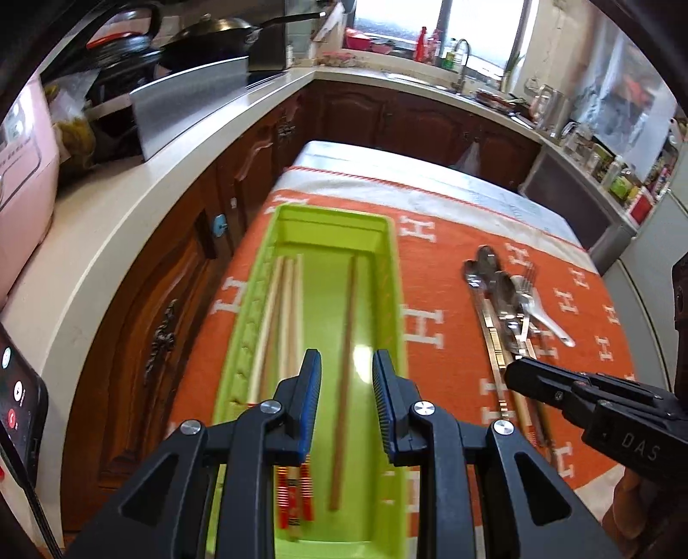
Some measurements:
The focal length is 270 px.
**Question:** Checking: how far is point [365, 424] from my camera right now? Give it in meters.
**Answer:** Close to 0.186 meters.

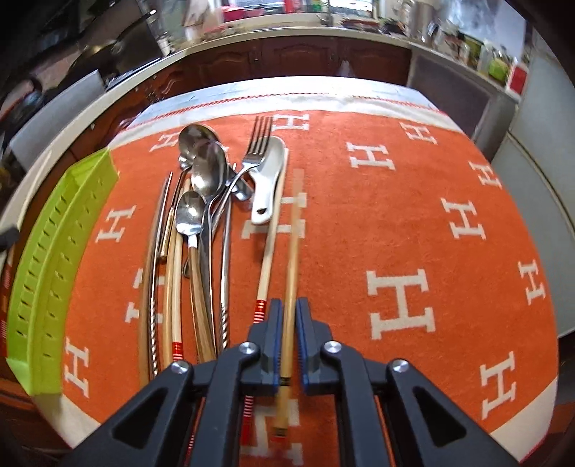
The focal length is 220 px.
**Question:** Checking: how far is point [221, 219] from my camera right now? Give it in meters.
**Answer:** Close to 0.167 meters.

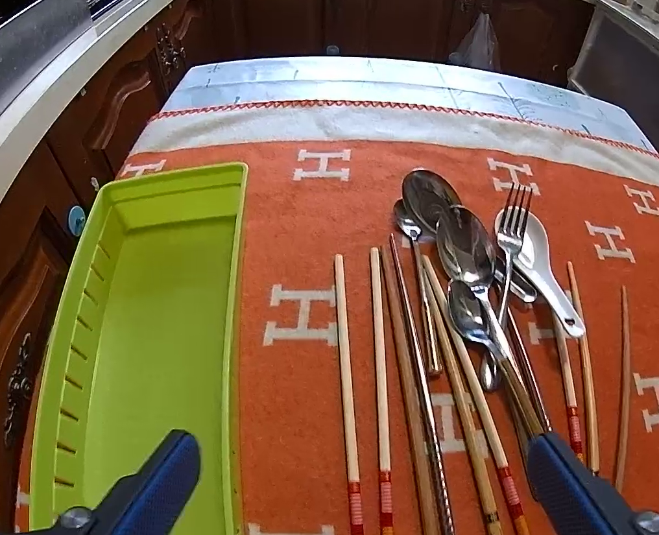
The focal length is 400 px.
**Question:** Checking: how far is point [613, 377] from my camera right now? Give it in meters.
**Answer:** Close to 0.221 meters.

